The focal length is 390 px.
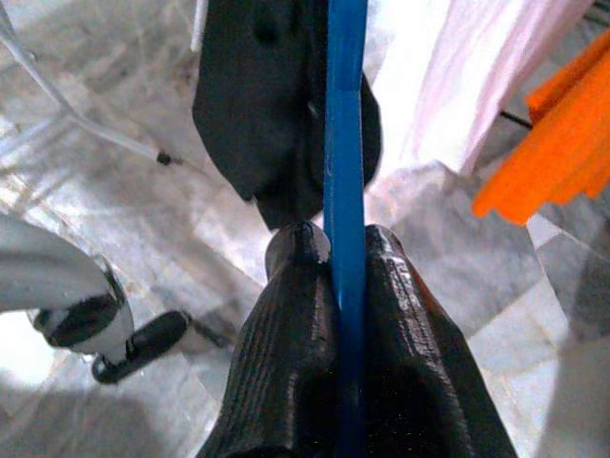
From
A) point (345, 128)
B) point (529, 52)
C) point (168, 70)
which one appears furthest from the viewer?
point (168, 70)

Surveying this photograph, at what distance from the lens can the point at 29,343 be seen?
749 millimetres

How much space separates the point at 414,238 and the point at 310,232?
0.832 m

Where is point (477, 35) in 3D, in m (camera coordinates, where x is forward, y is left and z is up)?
(0.564, -0.253, 0.288)

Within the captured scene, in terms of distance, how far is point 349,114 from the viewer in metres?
0.085

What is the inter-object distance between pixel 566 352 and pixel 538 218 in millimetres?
311

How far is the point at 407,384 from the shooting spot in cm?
5.6

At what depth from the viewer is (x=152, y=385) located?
0.725 meters

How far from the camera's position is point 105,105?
3.285 feet

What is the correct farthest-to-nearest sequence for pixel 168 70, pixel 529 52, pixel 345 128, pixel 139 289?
1. pixel 168 70
2. pixel 139 289
3. pixel 529 52
4. pixel 345 128

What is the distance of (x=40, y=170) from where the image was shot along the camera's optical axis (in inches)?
36.05

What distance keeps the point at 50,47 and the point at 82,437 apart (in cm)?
105.1

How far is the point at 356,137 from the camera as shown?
3.28 inches

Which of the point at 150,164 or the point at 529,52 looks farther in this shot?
the point at 150,164

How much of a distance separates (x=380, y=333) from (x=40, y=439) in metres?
0.863

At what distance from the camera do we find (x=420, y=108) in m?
0.658

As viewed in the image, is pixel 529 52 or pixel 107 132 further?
pixel 107 132

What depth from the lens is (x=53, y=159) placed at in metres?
0.928

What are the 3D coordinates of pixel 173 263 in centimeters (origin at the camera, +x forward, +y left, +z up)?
(82.7, 29.3, -7.7)

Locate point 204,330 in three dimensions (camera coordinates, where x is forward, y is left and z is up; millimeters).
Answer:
(768, 210, -206)

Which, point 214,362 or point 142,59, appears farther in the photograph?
point 142,59

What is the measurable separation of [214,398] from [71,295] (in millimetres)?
422

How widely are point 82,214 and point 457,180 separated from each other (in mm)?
905
